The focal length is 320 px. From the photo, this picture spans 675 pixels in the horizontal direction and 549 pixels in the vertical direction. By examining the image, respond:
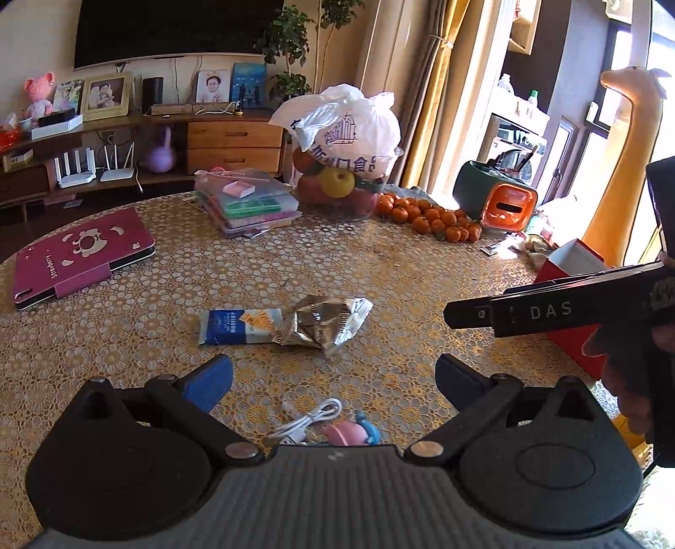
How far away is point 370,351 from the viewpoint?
35.9 centimetres

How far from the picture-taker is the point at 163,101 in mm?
1429

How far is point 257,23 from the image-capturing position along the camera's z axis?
1270mm

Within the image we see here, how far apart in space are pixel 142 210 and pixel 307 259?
1.157ft

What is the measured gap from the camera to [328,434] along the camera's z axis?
0.24 m

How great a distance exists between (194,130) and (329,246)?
1.27 metres

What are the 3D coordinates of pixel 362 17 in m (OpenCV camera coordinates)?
(0.156, -1.472, 1.310)

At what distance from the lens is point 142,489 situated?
0.04 m

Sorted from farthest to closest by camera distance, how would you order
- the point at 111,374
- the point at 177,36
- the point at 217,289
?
the point at 177,36
the point at 217,289
the point at 111,374

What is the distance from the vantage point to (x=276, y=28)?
1175 millimetres

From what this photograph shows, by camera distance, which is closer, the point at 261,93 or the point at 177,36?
the point at 177,36

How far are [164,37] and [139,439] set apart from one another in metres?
1.96

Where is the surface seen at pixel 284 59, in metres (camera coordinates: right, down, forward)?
(-0.275, -1.229, 1.435)

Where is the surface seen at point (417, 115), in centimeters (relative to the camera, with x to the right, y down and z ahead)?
(42.9, -85.3, 143.5)

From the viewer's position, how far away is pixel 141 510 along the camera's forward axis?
0.04m

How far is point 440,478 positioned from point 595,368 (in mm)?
520

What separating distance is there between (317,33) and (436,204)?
4.408ft

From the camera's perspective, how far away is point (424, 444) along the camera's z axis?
61mm

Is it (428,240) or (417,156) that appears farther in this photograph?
(417,156)

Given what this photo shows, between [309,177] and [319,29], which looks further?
[319,29]

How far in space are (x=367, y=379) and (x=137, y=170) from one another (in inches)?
68.25

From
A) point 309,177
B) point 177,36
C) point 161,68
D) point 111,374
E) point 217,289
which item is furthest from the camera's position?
point 161,68

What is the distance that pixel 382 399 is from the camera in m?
0.31
